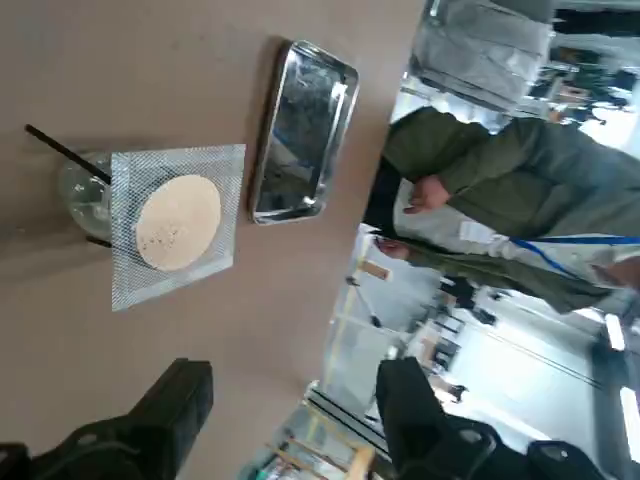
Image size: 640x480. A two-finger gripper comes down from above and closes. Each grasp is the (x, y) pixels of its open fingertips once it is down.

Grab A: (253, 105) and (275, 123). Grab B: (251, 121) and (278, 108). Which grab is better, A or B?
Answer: A

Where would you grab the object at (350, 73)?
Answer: [[329, 74], [339, 50]]

